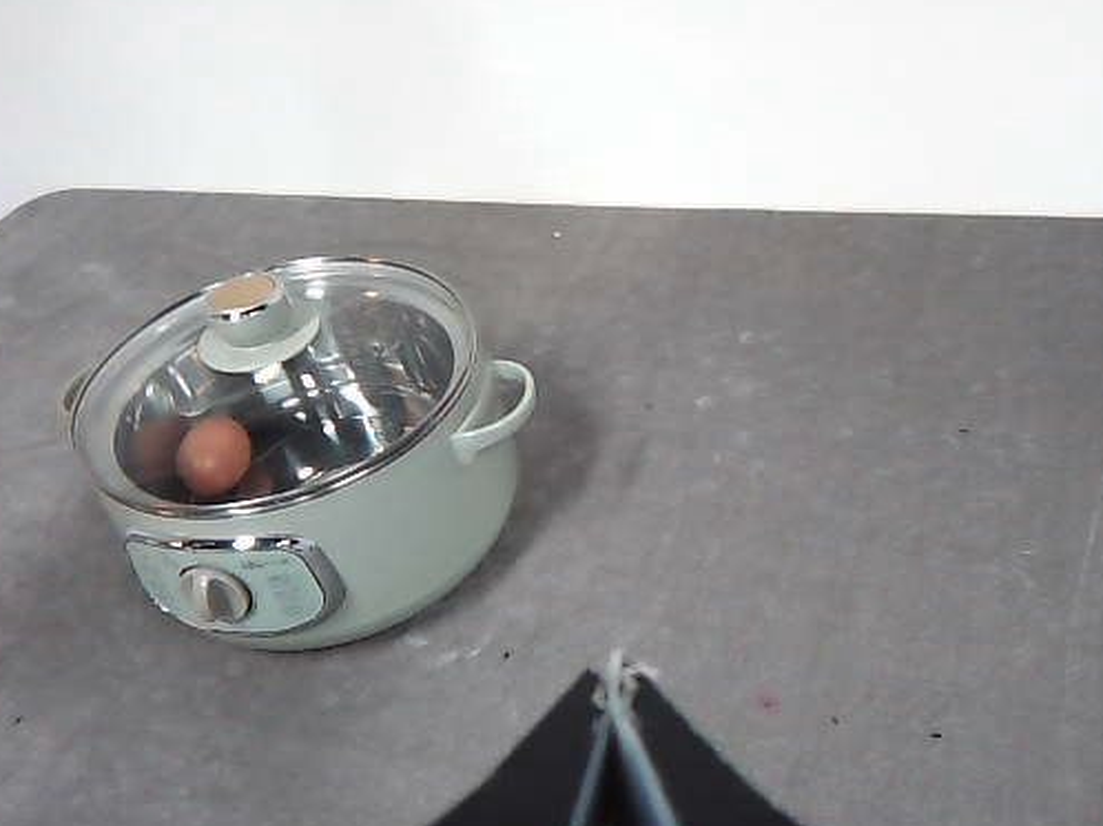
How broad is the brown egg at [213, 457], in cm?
4.9
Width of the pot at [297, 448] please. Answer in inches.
9.2
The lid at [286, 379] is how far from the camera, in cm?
65.6
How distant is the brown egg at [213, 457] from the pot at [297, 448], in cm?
5.9
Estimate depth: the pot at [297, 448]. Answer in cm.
67.4
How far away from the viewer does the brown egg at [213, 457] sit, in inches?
24.8
